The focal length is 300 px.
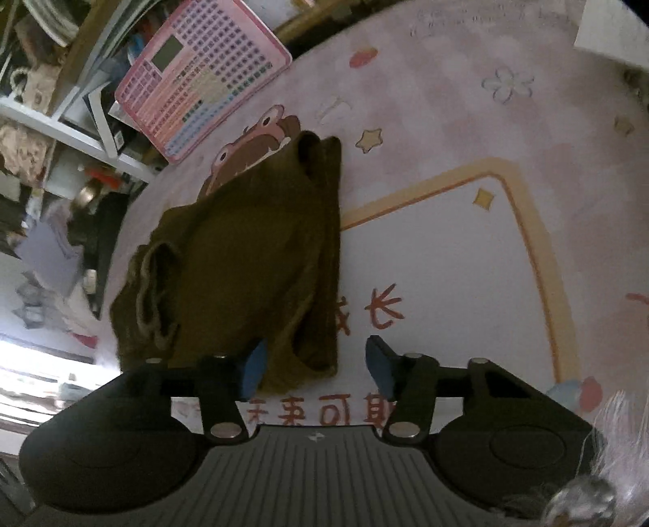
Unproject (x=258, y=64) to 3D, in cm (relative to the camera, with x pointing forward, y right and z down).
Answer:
(37.1, -8.2, -30.8)

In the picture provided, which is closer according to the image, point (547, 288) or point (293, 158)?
point (547, 288)

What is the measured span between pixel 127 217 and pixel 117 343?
48.8 centimetres

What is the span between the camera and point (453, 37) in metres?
0.201

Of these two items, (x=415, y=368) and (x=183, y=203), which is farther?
(x=183, y=203)

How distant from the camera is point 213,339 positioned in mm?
255

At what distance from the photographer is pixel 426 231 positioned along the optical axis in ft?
0.578

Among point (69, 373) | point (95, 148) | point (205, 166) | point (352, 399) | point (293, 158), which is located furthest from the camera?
point (69, 373)

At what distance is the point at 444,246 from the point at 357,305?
66 millimetres

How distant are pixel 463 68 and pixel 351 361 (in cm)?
24.6

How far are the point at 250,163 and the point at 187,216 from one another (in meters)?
0.096

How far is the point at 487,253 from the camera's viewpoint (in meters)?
0.148

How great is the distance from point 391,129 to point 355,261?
111mm

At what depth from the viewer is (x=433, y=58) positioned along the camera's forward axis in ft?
0.691

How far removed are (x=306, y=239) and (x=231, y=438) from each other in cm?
17.4

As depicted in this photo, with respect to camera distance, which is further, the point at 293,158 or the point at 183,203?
the point at 183,203

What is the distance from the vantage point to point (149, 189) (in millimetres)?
612

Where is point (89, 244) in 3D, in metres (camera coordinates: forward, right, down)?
(0.661, -0.609, -0.073)

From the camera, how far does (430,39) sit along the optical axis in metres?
0.219

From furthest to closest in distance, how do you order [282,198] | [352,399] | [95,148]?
[95,148], [282,198], [352,399]

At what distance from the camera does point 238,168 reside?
0.351m

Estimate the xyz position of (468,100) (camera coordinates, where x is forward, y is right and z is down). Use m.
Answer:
(0.179, 0.116, -0.127)

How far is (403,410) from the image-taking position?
6.4cm
